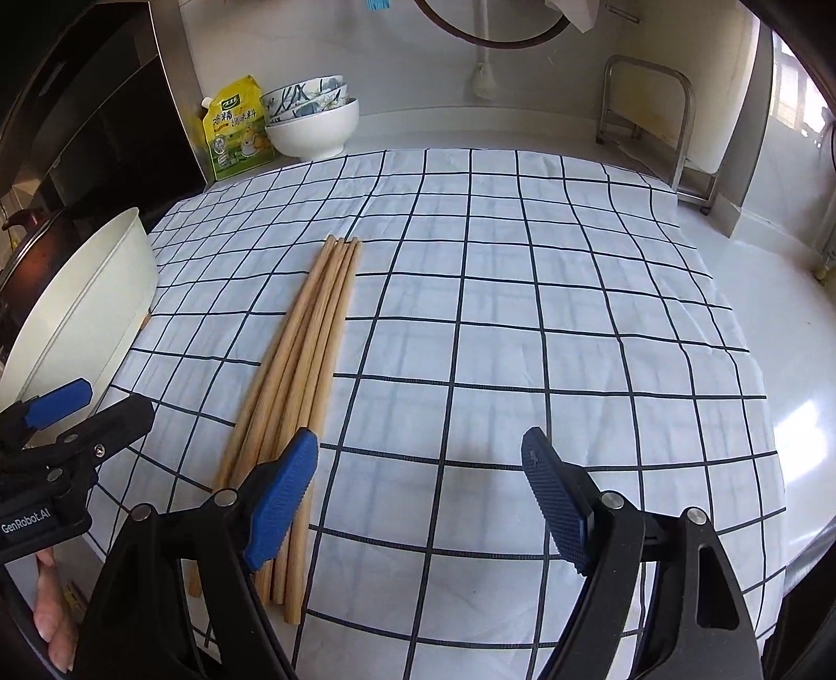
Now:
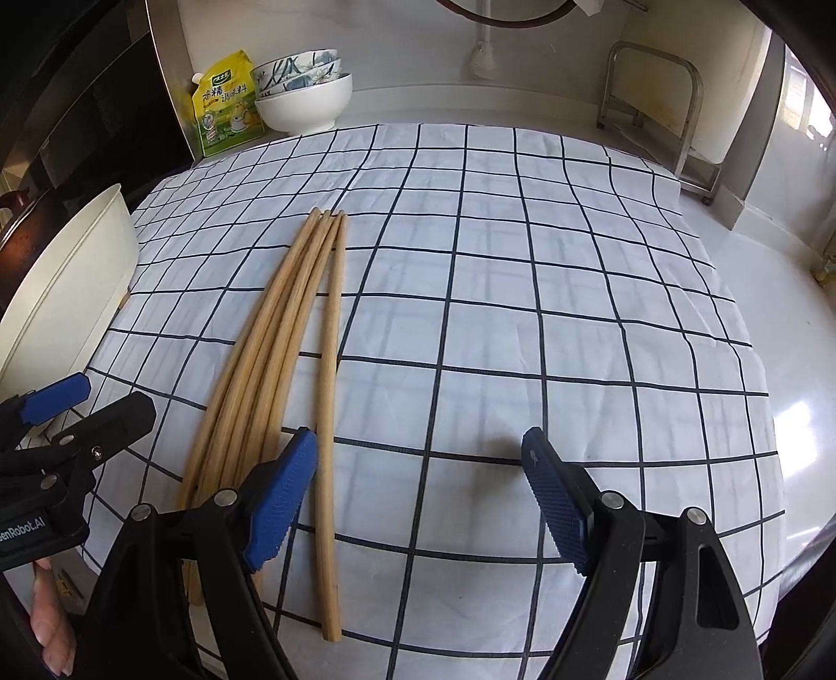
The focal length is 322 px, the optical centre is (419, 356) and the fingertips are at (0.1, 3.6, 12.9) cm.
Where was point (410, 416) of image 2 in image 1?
[425, 429]
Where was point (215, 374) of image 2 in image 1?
[242, 393]
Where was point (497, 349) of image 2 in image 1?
[504, 366]
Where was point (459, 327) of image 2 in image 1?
[468, 347]
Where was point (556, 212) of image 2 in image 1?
[557, 232]
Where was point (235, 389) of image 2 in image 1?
[262, 405]
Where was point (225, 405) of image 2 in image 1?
[253, 420]
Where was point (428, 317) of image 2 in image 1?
[439, 338]
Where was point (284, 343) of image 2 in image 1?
[307, 363]
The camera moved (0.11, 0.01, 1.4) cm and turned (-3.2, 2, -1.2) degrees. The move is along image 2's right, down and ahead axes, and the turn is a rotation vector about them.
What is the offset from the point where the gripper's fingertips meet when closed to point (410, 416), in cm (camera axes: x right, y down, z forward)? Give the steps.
In image 1: (425, 429)
Lens distortion: small
Without the rotation = (425, 429) rotated by (3.2, -2, 1.2) degrees = (412, 410)
Parallax in y = 410 - 416 = -6 px, too small to triangulate
Depth by eye ≈ 12.9 cm
Right of the camera = (x - centre x) · depth / focal length = (410 - 419) · 12.9 / 322 = -0.4 cm
Down from the camera = (y - centre y) · depth / focal length = (416 - 356) · 12.9 / 322 = 2.4 cm
Offset = (right, down, depth) - fingertips = (-0.4, 2.4, 12.9) - (0.1, 3.6, 12.9) = (-0.5, -1.2, 0.0) cm
Between the fingers? maybe
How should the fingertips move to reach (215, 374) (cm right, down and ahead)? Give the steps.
In image 1: (242, 393)
Lens distortion: too large to triangulate
Depth by eye ≈ 14.3 cm
Right of the camera ≈ -10.6 cm
Down from the camera ≈ 0.9 cm
Offset = (right, down, depth) - fingertips = (-10.6, 0.9, 14.3) - (0.1, 3.6, 12.9) = (-10.7, -2.7, 1.4) cm
Between the fingers? no
